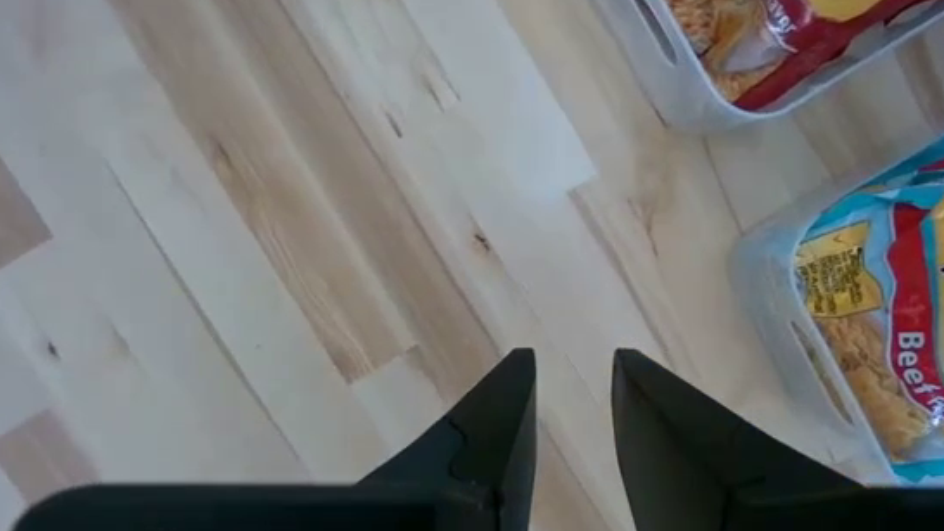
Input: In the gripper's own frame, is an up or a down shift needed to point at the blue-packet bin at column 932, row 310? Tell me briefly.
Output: It's down in the gripper's frame.
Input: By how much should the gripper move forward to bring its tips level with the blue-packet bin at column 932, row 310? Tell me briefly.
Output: Roughly 10.1 cm.
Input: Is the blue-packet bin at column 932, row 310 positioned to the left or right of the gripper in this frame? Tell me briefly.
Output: I'd say right.
